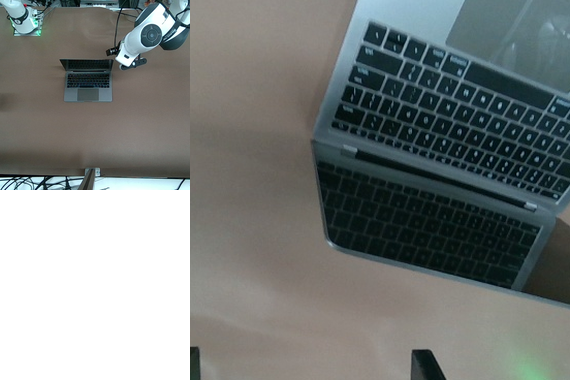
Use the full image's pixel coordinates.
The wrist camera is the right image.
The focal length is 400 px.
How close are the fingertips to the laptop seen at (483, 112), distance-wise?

31.4 centimetres

